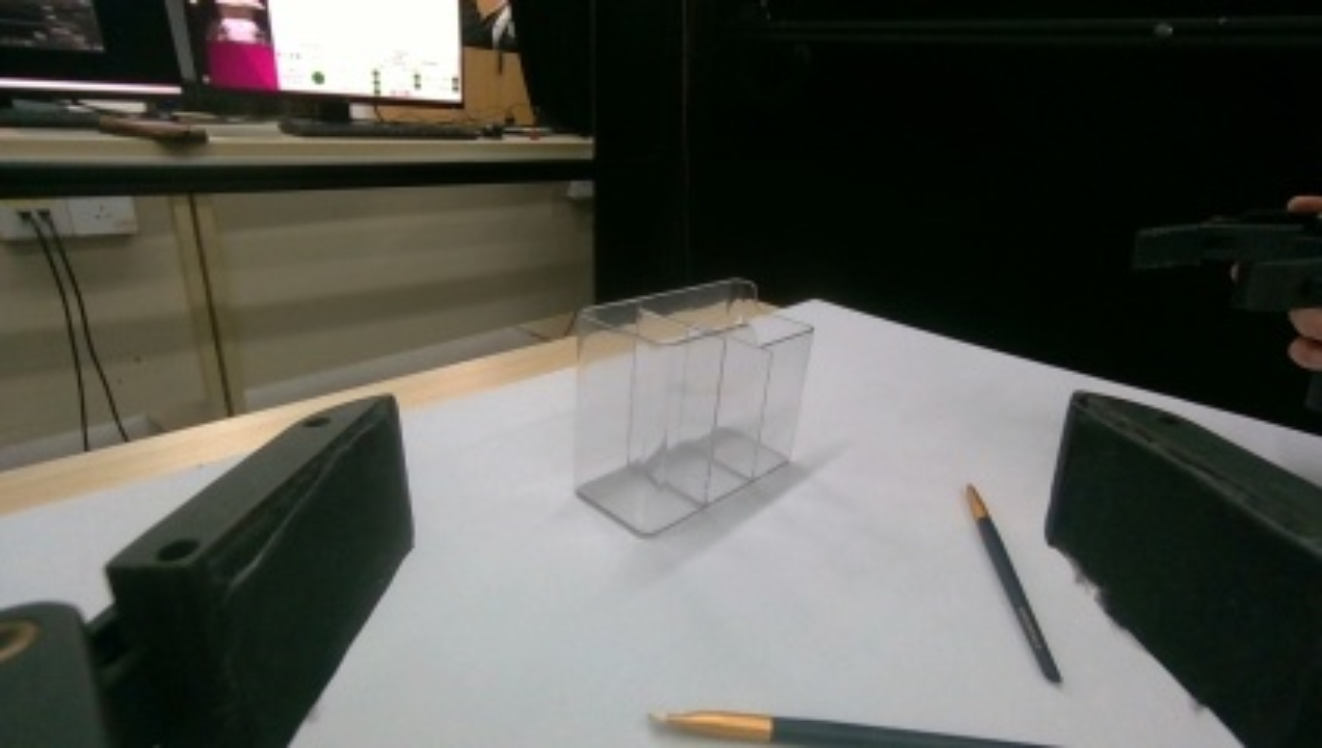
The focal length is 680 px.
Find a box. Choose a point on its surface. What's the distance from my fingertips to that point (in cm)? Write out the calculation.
Where the fingertips would meet: pixel (719, 419), depth ≈ 11.4 cm
Box: pixel (687, 400), depth ≈ 31.3 cm
Forward = object depth - fingertip depth = 31.3 - 11.4 = 19.9 cm
Right of the fingertips ≈ 0.2 cm
Down from the fingertips ≈ 0.5 cm
Total distance = √(forward² + right² + down²) = √(19.9² + 0.2² + 0.5²) = 19.9 cm
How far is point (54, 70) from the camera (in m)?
1.28
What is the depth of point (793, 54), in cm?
124.8
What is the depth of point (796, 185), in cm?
127.5
